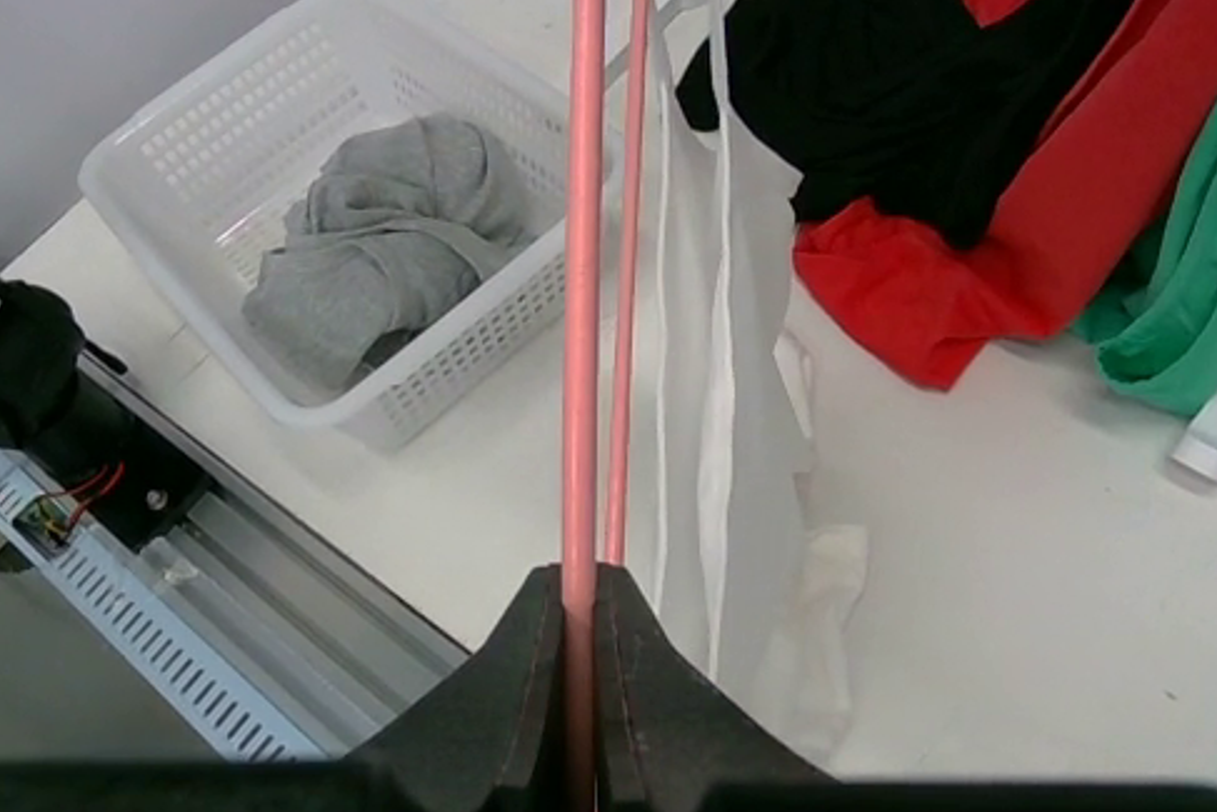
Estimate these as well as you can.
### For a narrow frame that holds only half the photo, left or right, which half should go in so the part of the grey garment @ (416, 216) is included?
left

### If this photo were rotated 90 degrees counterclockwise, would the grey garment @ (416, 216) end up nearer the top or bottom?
bottom

